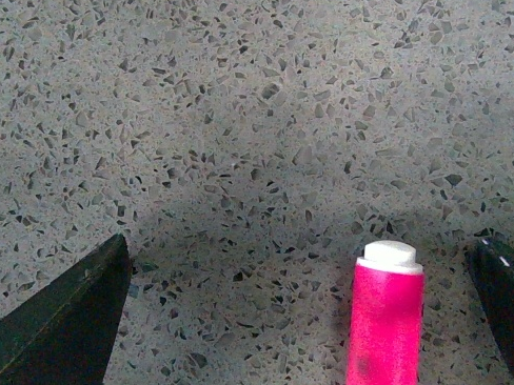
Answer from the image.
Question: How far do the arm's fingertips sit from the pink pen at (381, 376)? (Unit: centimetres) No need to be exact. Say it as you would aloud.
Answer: Three centimetres.

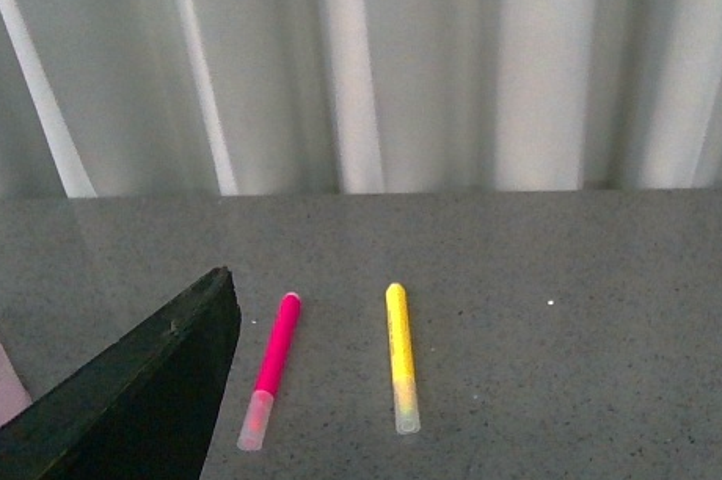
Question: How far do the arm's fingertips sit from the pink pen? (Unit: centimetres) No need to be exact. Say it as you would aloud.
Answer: Thirty-eight centimetres.

